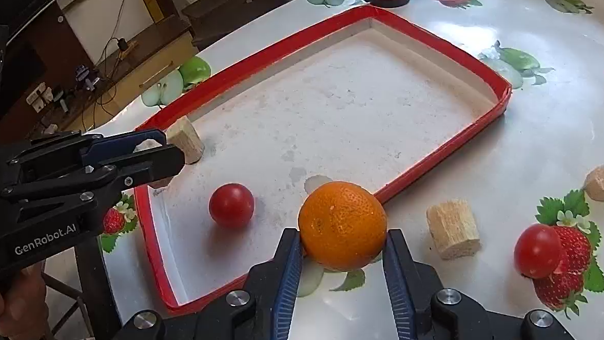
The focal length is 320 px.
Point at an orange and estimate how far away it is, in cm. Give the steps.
Pixel: (342, 221)
Endpoints: (298, 225), (386, 225)
Size in pixels = 386 - 298 = 88 px
Physical size ≈ 3.2 cm
Depth = focal length * physical size / size in pixels = 320 * 3.2 / 88 = 11.6 cm
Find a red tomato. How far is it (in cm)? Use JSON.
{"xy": [230, 202], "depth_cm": 20.2}
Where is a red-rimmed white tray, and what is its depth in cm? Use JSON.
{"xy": [364, 98], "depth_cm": 27.9}
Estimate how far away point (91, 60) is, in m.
1.493
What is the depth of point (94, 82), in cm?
133.9
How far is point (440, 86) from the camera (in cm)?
27.6
